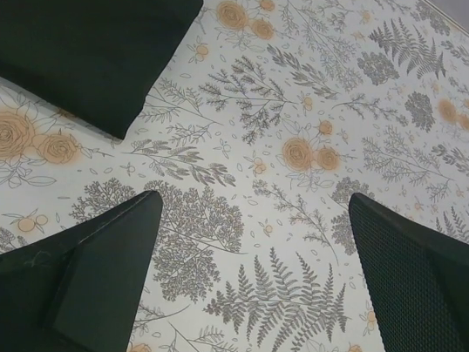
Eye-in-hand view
Input: After exchanging the two side halves of this picture, would the left half contain the part of the floral cloth at [316, 86]?
Output: yes
Input: If the picture stays fixed, which way must the frame move to put the floral cloth at [316, 86] in the centre, right or left?
Output: right
